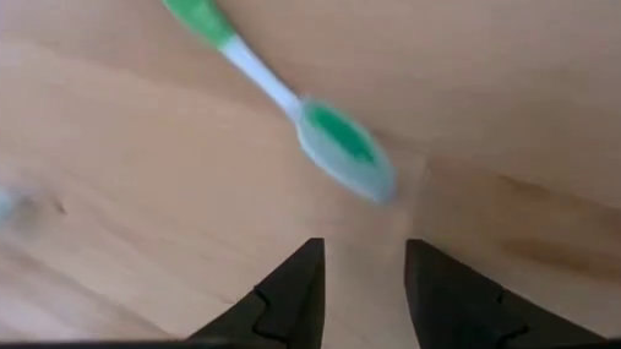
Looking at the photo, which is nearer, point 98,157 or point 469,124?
point 469,124

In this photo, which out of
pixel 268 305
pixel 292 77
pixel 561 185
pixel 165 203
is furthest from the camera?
pixel 165 203

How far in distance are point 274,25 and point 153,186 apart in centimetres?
7.0

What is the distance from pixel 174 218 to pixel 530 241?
11.0cm

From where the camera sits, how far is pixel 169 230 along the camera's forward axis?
140 mm

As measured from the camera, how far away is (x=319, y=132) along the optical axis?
0.356ft

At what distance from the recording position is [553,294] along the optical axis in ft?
0.30

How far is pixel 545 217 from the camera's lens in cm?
8.9

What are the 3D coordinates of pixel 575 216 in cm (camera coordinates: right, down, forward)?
(6.0, 0.9, 8.7)

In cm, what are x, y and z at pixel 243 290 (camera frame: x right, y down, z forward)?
(-2.2, 3.8, 12.9)

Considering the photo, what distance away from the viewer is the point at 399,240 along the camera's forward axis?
10.5cm

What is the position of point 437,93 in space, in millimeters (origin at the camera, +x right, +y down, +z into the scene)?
(32, -20, 97)

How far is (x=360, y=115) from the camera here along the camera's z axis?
0.349 feet

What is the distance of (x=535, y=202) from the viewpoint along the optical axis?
9.0cm

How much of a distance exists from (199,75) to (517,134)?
94 millimetres

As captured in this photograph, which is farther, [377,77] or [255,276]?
[255,276]

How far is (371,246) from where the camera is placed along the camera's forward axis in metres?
0.11

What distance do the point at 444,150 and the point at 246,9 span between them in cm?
7.0

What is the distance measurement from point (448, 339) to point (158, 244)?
106 millimetres

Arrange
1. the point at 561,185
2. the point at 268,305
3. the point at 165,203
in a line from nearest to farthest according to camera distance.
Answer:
the point at 268,305
the point at 561,185
the point at 165,203

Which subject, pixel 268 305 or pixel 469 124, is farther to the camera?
pixel 469 124

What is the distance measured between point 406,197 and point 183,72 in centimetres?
8.1

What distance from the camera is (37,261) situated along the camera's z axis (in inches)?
6.92
